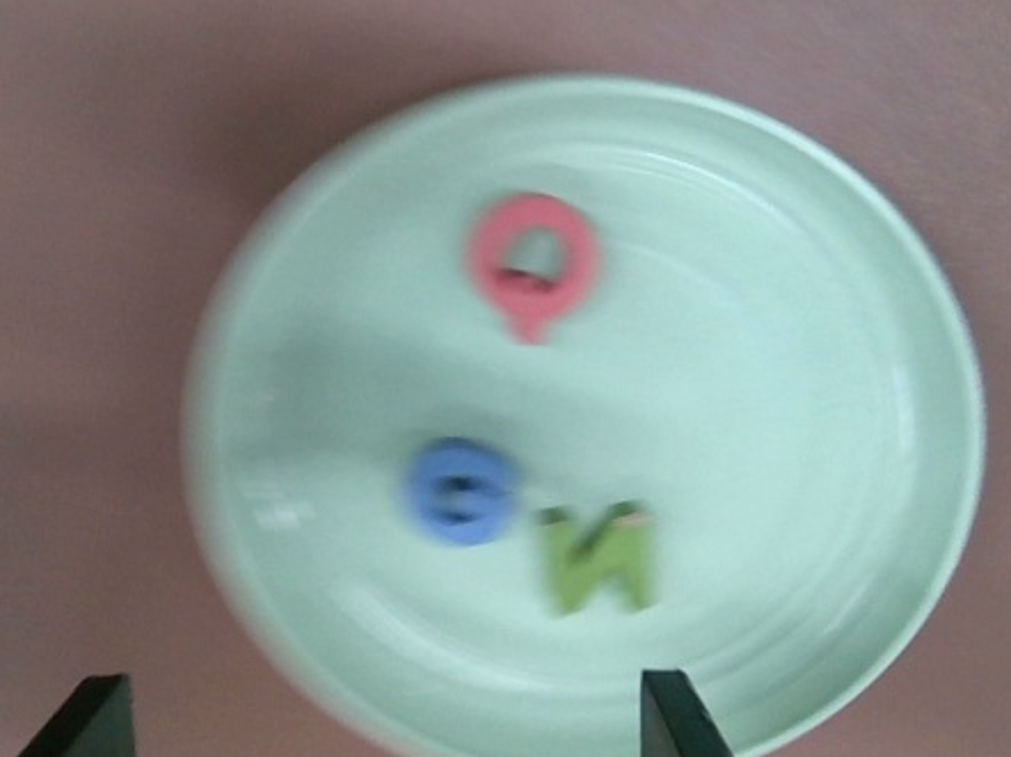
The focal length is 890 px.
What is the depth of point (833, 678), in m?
0.235
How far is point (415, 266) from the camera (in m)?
0.236
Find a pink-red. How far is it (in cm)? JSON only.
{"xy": [531, 261], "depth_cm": 23.1}
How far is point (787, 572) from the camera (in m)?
0.247
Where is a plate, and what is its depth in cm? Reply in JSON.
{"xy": [852, 296], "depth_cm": 22.1}
